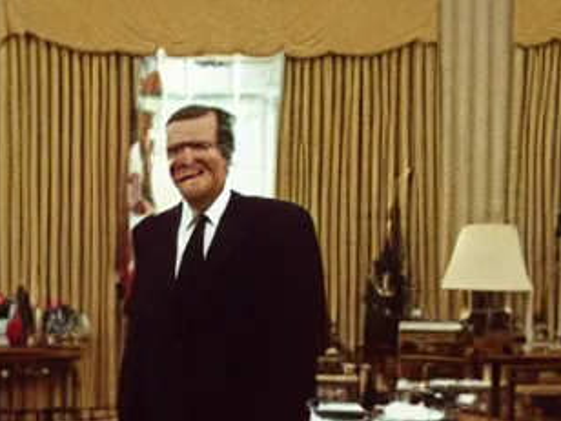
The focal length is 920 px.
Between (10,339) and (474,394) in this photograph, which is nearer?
(474,394)

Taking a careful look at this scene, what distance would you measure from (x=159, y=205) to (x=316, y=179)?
1248 millimetres

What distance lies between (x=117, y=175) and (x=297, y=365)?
582 centimetres

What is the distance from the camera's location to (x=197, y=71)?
7.74 m

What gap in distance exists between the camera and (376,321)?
627cm

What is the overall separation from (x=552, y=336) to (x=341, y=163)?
2101 millimetres

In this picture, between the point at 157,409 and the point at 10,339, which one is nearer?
the point at 157,409

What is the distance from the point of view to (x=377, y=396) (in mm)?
3829

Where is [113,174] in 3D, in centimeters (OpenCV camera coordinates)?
(-127, -26, 762)

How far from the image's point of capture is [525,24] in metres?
6.75

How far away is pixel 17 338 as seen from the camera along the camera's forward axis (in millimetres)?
6954

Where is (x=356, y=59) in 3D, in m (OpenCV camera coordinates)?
(0.60, -1.15, 7.26)

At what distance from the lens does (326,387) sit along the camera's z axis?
17.0 feet

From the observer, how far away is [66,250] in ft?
24.8

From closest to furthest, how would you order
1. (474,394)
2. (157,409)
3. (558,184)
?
(157,409) < (474,394) < (558,184)

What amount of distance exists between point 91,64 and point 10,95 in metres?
0.65

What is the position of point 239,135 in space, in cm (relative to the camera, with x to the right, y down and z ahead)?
(-30, -57, 755)

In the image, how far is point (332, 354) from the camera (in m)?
6.31

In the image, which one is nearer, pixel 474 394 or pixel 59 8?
pixel 474 394

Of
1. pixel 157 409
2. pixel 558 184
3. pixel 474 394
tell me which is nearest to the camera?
pixel 157 409

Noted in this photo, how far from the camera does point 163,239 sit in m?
2.09

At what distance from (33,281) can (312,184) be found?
90.0 inches

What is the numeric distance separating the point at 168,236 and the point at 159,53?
18.2ft
